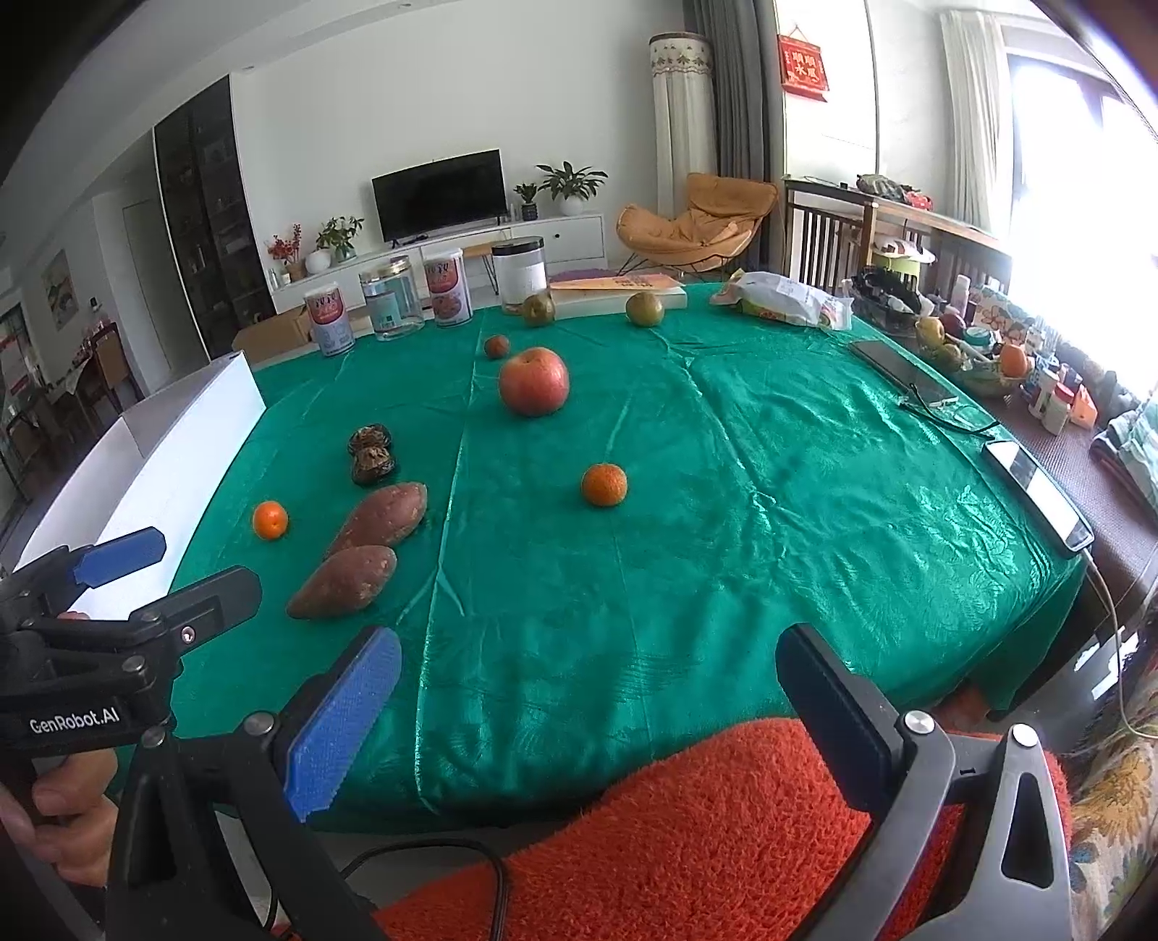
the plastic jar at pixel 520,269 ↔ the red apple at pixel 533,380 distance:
33.8 centimeters
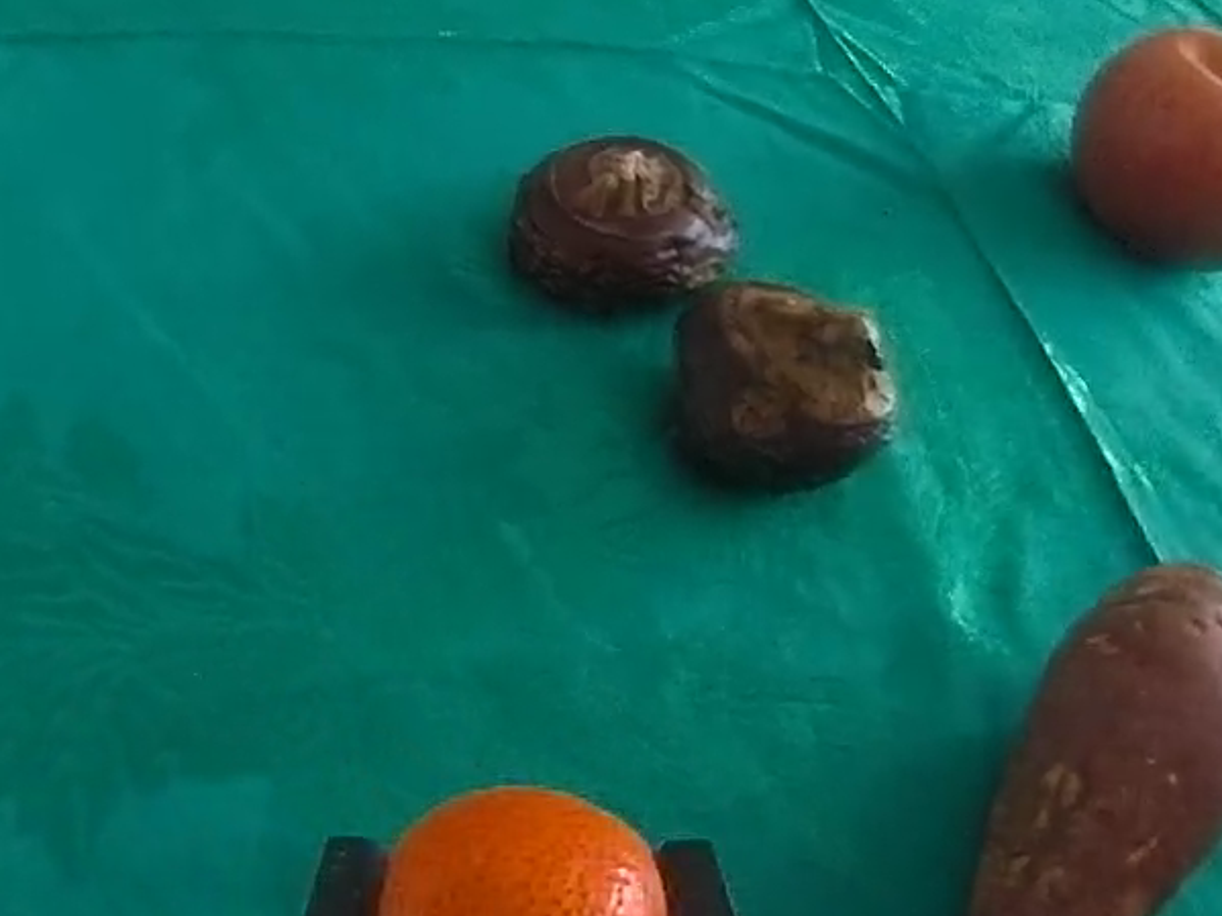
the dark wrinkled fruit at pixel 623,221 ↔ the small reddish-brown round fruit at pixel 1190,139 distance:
15.6 centimeters
